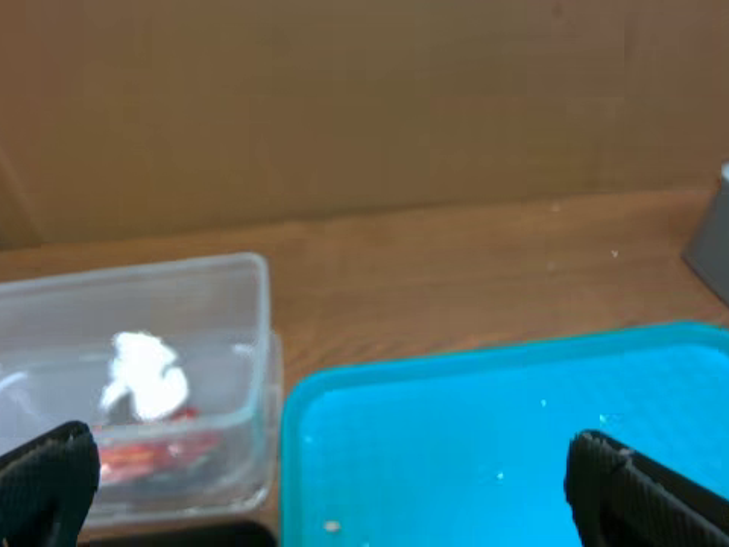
What's farther from the viewpoint: point column 26, row 462 or point column 292, row 298? Answer: Point column 292, row 298.
Does point column 576, row 304 fall at a range of less than 1200 mm from the camera? Return a boolean. Answer: True
Which one is closer up, point column 576, row 467 or point column 190, row 69? Answer: Point column 576, row 467.
Is the gap between the camera and point column 676, row 67 smaller than 1500 mm? Return a boolean. Answer: True
